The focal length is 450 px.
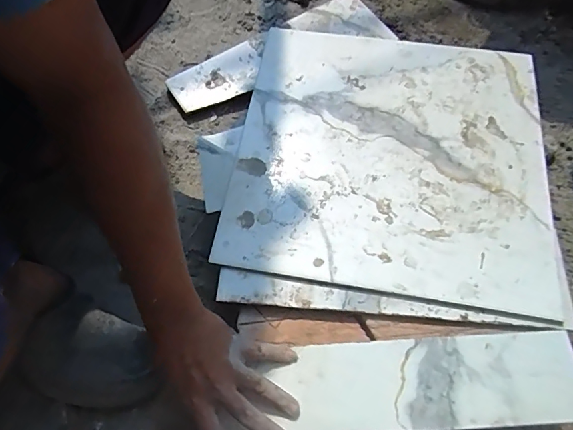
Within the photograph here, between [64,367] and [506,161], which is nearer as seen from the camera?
[64,367]

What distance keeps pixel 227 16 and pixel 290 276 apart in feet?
1.884

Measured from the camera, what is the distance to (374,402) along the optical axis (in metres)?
0.478

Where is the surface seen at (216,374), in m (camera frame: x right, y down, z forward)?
(-0.069, 0.156, 0.445)

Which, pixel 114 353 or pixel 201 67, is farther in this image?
pixel 201 67

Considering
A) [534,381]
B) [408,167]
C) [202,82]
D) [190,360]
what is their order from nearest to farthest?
[190,360] → [534,381] → [408,167] → [202,82]

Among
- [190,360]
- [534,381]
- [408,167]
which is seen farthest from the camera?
[408,167]

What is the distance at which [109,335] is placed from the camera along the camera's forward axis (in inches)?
20.51

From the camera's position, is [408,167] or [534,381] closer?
[534,381]

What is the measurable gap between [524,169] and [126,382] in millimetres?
560

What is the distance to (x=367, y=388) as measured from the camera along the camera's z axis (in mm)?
484

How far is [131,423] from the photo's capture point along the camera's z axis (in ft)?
1.729

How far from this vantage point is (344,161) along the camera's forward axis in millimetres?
592

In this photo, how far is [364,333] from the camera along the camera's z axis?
1.708ft

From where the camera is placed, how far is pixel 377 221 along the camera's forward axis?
55.5cm

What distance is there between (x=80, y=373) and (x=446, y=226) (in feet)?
1.502

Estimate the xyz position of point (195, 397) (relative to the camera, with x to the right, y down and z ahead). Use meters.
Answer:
(-0.088, 0.175, 0.439)

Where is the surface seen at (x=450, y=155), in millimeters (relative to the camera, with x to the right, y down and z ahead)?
(216, -79, 595)

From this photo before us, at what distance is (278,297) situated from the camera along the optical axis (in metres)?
0.523

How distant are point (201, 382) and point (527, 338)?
35.2 cm

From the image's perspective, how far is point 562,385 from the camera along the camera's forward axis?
0.483 metres

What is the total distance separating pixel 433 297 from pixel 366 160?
191mm

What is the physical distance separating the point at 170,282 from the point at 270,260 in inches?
6.01
